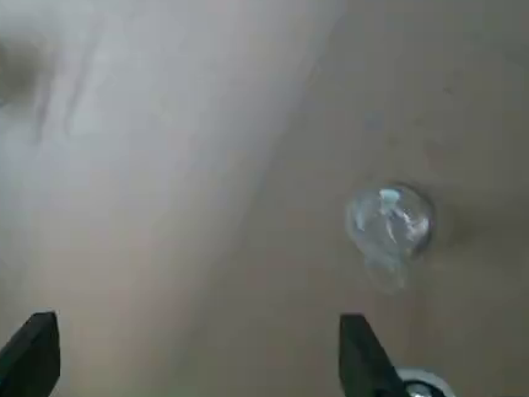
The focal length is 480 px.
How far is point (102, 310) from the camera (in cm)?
67.1
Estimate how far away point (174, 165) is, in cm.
59.4
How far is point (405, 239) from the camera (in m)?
0.52
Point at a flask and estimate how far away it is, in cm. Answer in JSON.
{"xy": [388, 220], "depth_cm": 52.1}
